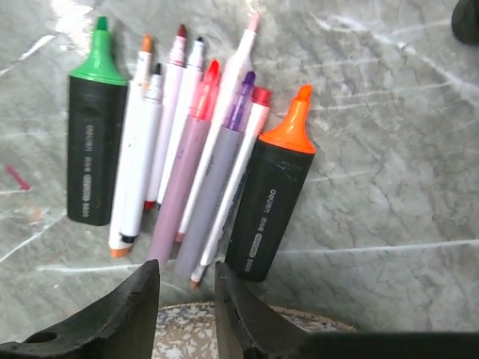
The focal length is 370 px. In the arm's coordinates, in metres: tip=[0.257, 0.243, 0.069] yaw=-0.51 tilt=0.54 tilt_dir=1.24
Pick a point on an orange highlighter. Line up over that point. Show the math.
Orange highlighter: pixel (271, 199)
Spot straight below the gripper: (197, 233)
Error right in the picture ≈ 0.035 m
Error up in the picture ≈ 0.019 m
Picture right, in the arm's axes = (cos(yaw), sin(yaw)) = (cos(-0.51), sin(-0.51)) = (0.873, -0.488)
Picture up, in the arm's axes = (-sin(yaw), cos(yaw)) = (0.488, 0.873)
Move = error right · picture right + error up · picture up = 0.035 · (0.873, -0.488) + 0.019 · (0.488, 0.873) = (0.040, 0.000) m
Goal = tip + move = (0.257, 0.243) + (0.040, 0.000) = (0.297, 0.243) m
Distance to move = √(0.040² + 0.000²) = 0.040 m
Lined up already (within 0.02 m)? 0.040 ≥ 0.02, so no
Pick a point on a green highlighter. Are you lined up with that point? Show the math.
Green highlighter: pixel (97, 140)
Spot straight below the gripper: (197, 233)
Error right in the picture ≈ -0.047 m
Error up in the picture ≈ 0.046 m
Picture right, in the arm's axes = (cos(yaw), sin(yaw)) = (cos(-0.51), sin(-0.51)) = (0.873, -0.488)
Picture up, in the arm's axes = (-sin(yaw), cos(yaw)) = (0.488, 0.873)
Move = error right · picture right + error up · picture up = -0.047 · (0.873, -0.488) + 0.046 · (0.488, 0.873) = (-0.019, 0.063) m
Goal = tip + move = (0.257, 0.243) + (-0.019, 0.063) = (0.238, 0.306) m
Distance to move = √((-0.019)² + 0.063²) = 0.066 m
Lined up (within 0.02 m)? 0.066 ≥ 0.02, so no
